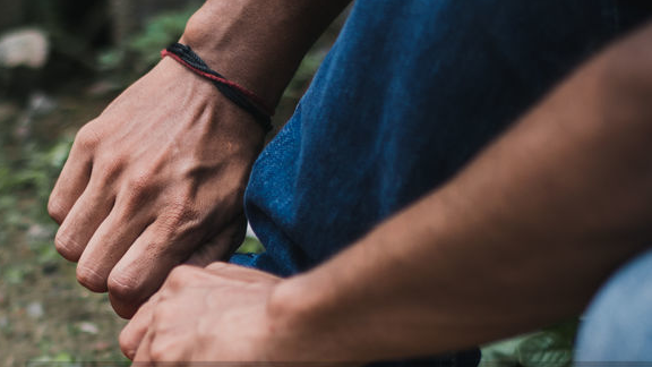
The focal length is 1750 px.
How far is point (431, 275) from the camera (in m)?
0.746
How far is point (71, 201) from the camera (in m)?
0.981
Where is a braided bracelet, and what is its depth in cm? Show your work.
Pixel: (222, 84)
Opposite edges: (170, 45), (271, 124)
Size in pixels = sqrt((271 - 170)^2 + (124 - 45)^2) = 128 px
Physical size ≈ 7.1 cm
Depth = focal length * physical size / size in pixels = 1750 * 7.1 / 128 = 97.1 cm
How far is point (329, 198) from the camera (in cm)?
89.0
